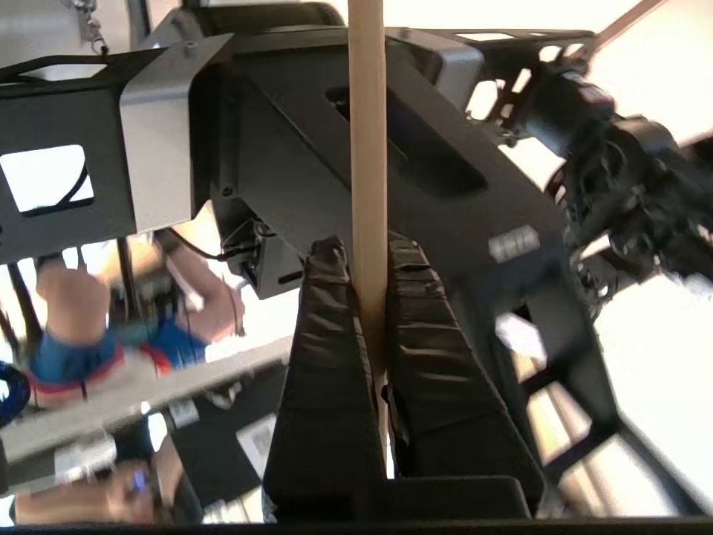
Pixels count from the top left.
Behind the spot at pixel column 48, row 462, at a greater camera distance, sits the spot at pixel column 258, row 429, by 10.9 inches.
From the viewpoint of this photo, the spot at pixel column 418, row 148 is 14.1 inches away.
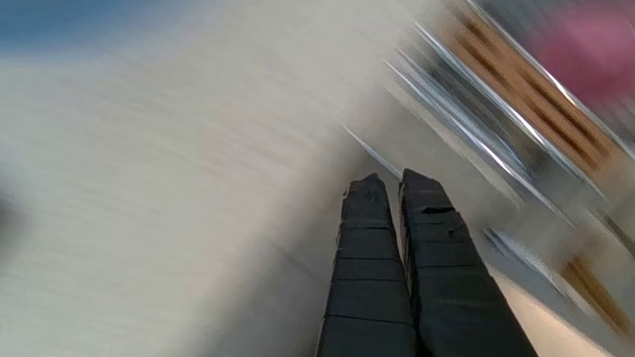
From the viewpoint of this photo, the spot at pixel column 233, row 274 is 10.5 inches away.
